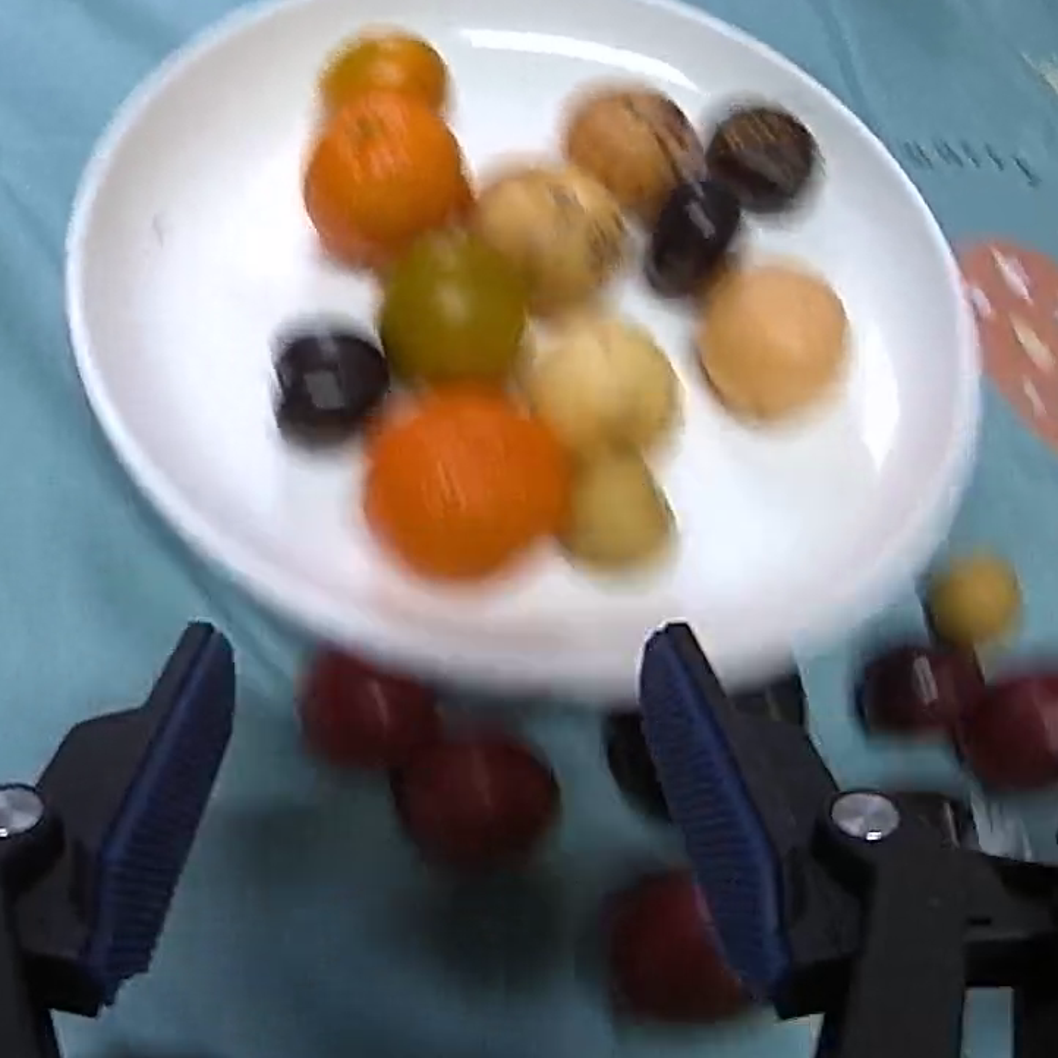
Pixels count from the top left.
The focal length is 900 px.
Measured across, the dark red fruit at (364, 718) comes to 30 millimeters.
The real-world width of the dark round fruit at (331, 374) is close to 26 millimeters.
Of the pair the dark red fruit at (364, 718) and the white plate, the one farther out is the white plate.
The distance separating the white plate at (194, 255) and the dark round fruit at (331, 374) is roughly 71 millimeters.
